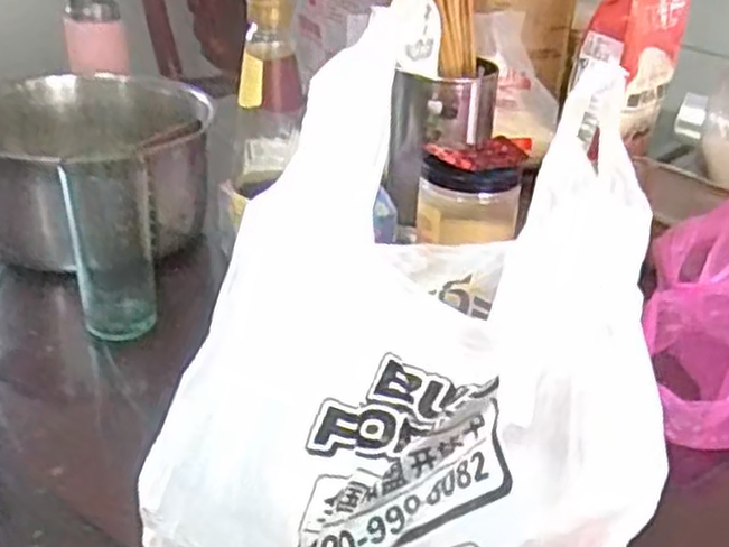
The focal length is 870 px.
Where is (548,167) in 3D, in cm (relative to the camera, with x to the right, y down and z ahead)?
(9.1, -5.2, 42.3)

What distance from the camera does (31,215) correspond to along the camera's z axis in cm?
76.2

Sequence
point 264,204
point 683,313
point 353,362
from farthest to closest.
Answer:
point 683,313 → point 264,204 → point 353,362

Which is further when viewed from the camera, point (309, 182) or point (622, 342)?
point (622, 342)

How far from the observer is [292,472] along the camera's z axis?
0.400 m

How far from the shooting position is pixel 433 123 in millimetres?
801

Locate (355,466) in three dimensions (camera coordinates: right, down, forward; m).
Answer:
(-0.004, 0.092, 0.409)

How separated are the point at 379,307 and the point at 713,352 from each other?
0.379m

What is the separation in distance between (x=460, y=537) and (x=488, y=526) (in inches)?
0.64

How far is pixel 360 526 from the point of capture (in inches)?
16.80

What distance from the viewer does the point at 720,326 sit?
63.7cm

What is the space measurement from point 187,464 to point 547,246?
0.689ft

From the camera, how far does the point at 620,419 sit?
46.9cm

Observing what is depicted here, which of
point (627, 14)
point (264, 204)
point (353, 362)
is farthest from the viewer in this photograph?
point (627, 14)

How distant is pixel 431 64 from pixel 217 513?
21.22 inches

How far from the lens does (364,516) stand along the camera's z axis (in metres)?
0.429

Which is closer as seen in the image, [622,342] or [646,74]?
[622,342]

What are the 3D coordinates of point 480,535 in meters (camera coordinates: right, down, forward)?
(0.061, 0.136, 0.443)

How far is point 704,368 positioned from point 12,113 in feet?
2.144

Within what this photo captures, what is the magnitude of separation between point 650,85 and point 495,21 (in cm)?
19.0

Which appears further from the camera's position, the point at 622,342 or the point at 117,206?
the point at 117,206

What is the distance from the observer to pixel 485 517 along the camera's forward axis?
44.6cm

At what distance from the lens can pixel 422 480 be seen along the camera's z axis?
1.432 ft
